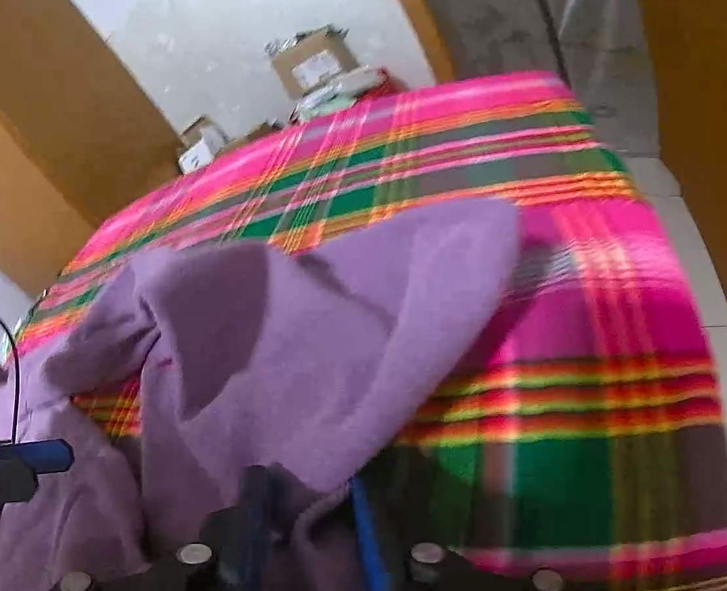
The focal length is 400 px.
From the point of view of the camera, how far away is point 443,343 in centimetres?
13.7

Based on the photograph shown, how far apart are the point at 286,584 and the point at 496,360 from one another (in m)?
0.108

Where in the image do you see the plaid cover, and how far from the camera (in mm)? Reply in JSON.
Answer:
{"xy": [607, 436], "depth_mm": 109}

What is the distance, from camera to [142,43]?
1.047 m

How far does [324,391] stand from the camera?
0.143m

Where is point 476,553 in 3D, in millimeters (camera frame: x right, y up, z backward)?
(38, -76, -100)

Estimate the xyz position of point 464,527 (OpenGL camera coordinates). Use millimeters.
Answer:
(34, -70, -107)

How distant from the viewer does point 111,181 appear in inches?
41.35

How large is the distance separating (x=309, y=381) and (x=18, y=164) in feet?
4.060

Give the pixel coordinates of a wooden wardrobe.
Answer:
(8, 103)

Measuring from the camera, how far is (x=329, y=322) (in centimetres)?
16.3

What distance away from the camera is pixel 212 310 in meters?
0.171

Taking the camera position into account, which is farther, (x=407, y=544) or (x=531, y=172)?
(x=531, y=172)

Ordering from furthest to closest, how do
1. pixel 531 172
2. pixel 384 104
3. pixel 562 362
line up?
pixel 384 104
pixel 531 172
pixel 562 362

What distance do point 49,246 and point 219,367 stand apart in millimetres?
1352

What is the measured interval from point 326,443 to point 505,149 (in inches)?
8.88

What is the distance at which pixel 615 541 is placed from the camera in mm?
85

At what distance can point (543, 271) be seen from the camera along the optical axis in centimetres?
16.5

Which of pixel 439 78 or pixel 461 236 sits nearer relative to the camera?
pixel 461 236
